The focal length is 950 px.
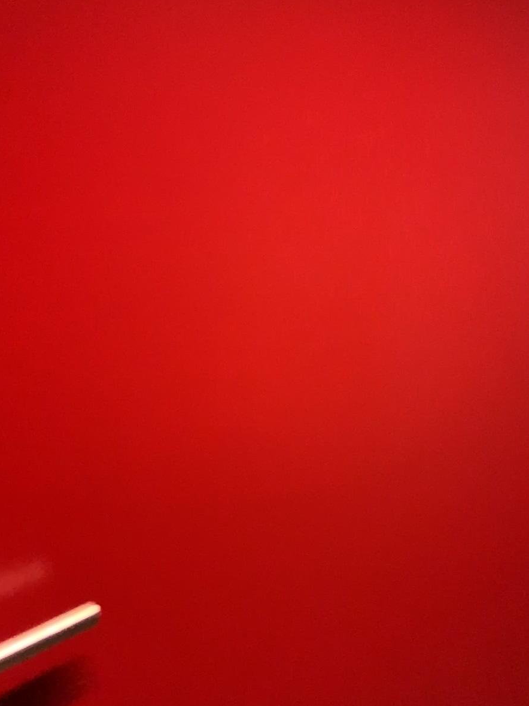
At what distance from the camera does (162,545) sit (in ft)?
2.81

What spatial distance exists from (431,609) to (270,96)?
60 cm

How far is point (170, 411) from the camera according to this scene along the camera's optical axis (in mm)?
842

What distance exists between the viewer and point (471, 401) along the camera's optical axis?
1.07 meters

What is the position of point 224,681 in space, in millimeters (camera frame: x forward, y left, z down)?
(921, 39, 321)

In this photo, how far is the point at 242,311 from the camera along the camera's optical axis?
0.87 metres

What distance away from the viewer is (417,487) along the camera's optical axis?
3.43 feet

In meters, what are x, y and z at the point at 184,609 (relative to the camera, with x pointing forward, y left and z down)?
(0.88, 0.07, 0.24)

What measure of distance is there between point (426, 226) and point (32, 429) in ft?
1.53

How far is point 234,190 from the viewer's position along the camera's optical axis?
2.78 ft

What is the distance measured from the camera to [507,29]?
3.35ft

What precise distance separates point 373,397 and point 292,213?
0.22 meters

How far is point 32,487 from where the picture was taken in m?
0.77

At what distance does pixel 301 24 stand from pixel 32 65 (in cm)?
27

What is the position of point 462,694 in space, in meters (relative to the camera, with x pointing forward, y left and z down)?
(1.14, -0.24, 0.41)

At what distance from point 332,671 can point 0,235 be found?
584mm

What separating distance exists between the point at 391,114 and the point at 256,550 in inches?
17.7

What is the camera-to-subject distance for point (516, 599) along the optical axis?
1.18 metres
